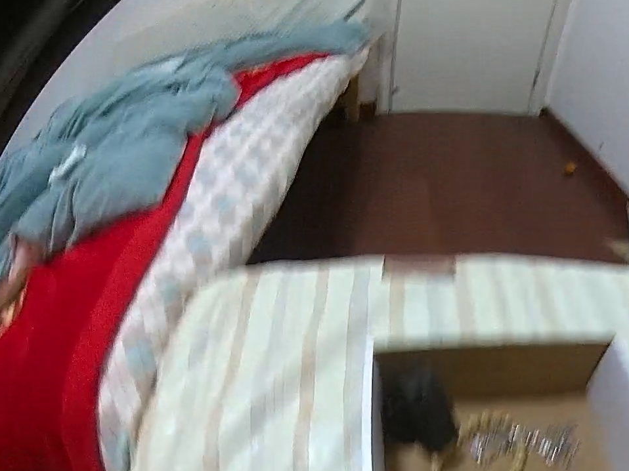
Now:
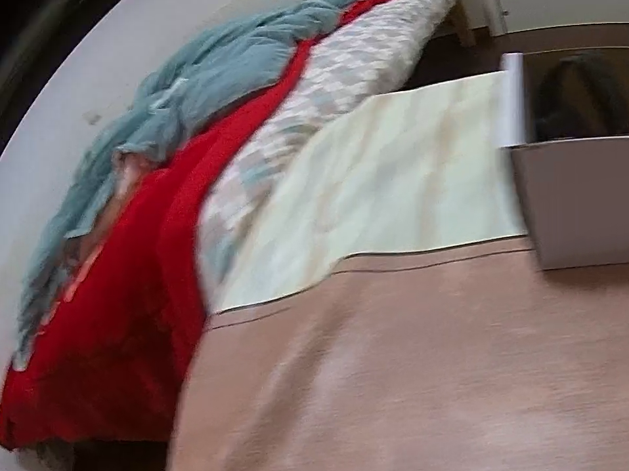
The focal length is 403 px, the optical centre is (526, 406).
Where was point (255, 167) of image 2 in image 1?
[140, 345]
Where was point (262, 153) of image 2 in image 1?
[145, 325]
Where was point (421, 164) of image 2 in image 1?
[289, 409]
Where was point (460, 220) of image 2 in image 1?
out of view
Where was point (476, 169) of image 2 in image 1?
[335, 430]
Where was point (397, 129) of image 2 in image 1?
[266, 340]
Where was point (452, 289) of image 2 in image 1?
out of view
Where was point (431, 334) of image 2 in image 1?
out of view
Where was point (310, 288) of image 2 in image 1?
out of view
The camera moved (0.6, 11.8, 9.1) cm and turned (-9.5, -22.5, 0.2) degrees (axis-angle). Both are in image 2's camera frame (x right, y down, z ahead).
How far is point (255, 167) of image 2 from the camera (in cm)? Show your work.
Same point in image 1: (140, 345)
Lens distortion: too large to triangulate
Estimated depth ≈ 26.4 cm
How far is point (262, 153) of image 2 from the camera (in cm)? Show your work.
Same point in image 1: (145, 325)
Lens distortion: too large to triangulate
Estimated depth ≈ 27.1 cm
